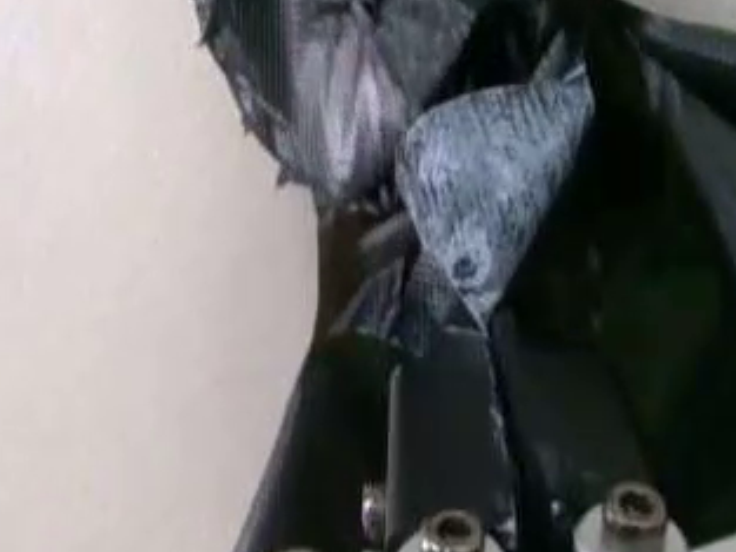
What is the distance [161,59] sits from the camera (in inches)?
8.49

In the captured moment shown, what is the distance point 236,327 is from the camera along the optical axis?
23.1 cm

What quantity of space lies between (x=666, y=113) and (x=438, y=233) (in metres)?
0.042

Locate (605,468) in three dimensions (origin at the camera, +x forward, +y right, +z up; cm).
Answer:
(9.5, 3.0, -1.8)

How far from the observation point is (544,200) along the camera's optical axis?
12.0 centimetres

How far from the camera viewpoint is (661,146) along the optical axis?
127 mm

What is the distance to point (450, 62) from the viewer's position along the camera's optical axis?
12.3 centimetres

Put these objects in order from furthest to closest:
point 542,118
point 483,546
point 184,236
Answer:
point 184,236, point 542,118, point 483,546

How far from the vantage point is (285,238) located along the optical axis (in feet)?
0.700

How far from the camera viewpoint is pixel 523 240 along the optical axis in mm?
121

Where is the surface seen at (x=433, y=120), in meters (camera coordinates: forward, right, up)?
(0.122, 0.010, 0.018)

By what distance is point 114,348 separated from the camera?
0.256 meters

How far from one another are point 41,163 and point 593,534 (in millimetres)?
212

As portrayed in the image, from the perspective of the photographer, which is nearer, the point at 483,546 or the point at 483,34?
the point at 483,546

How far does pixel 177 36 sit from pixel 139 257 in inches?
2.21

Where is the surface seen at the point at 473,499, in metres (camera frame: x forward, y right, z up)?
(0.094, 0.013, -0.021)

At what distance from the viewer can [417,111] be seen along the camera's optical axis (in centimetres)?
12.4

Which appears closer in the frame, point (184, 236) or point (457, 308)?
point (457, 308)

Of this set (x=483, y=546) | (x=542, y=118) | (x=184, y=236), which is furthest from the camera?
(x=184, y=236)

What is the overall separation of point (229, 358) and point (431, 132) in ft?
0.427

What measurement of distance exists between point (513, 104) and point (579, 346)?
0.100 ft

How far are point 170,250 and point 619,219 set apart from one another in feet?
0.476
